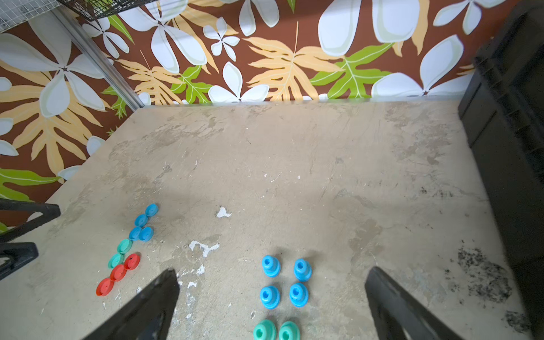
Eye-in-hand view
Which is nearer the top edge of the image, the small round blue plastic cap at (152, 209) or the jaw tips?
the small round blue plastic cap at (152, 209)
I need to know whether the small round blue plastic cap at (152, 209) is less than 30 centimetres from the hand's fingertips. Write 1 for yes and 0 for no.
0
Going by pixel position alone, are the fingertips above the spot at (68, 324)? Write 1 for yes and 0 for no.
1
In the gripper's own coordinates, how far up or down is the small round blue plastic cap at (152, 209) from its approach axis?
down: 17.5 centimetres
